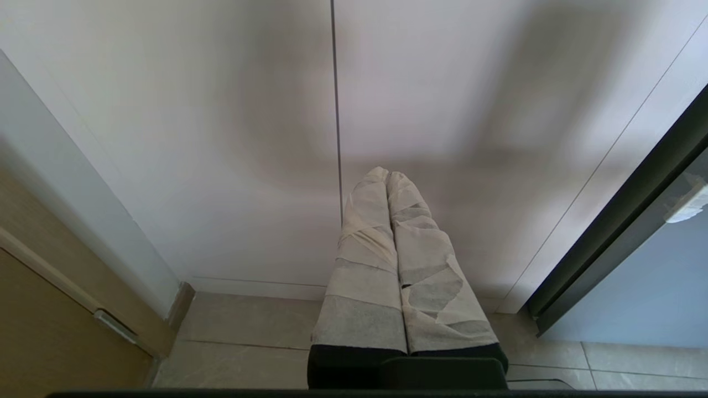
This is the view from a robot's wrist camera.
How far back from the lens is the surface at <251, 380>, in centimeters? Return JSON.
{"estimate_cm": 102.1}
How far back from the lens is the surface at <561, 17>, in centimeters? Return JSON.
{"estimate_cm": 43.0}
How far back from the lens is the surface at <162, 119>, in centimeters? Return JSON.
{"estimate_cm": 58.4}
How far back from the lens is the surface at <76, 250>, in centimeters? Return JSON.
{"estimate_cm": 64.3}
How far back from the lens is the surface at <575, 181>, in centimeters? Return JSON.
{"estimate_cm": 64.3}
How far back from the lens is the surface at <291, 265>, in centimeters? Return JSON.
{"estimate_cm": 95.8}
